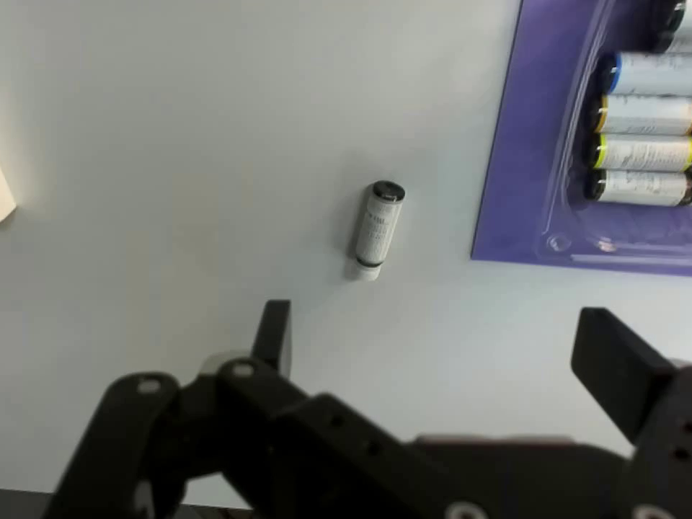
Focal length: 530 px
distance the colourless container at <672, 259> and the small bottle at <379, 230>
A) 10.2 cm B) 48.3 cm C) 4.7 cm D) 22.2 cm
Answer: D)
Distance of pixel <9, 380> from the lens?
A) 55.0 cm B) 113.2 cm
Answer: A)
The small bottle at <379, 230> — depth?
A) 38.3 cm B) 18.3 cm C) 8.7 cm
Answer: A)
